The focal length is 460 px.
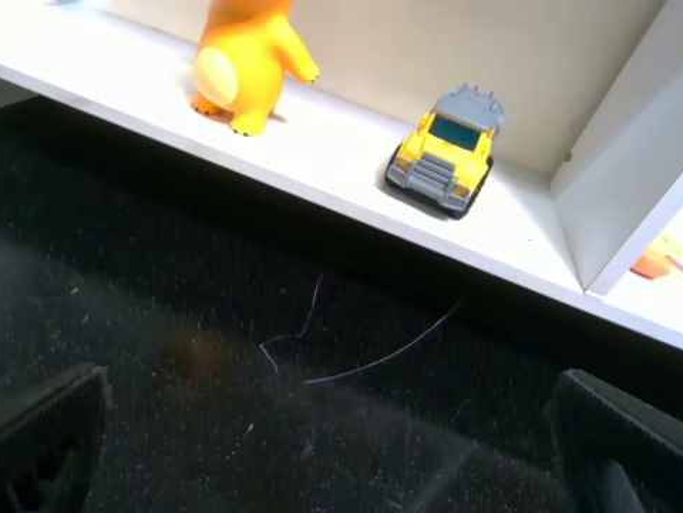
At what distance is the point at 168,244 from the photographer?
1.154ft

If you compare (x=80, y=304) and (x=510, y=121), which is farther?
(x=510, y=121)

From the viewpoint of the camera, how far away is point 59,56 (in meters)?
0.35

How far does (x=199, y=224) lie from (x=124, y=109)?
109mm

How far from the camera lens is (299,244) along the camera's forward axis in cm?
40.5

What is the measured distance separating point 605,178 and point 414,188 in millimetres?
139

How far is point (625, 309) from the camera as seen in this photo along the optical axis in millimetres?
299

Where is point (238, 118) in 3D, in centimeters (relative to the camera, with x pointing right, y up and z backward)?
(-7.5, 10.0, -32.9)

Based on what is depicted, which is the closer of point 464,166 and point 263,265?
point 464,166

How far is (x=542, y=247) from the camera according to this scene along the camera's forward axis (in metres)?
0.34

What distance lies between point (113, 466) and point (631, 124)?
386mm

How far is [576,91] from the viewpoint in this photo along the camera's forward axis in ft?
1.34

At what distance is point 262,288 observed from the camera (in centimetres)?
34.7

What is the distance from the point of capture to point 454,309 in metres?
0.40

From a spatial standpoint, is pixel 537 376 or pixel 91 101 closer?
pixel 91 101

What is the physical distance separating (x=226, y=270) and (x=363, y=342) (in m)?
0.12

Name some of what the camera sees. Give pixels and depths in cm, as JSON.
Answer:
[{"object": "yellow truck", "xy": [447, 131], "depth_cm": 30.5}]

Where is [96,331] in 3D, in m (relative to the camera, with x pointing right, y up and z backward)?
(-0.150, -0.046, -0.270)
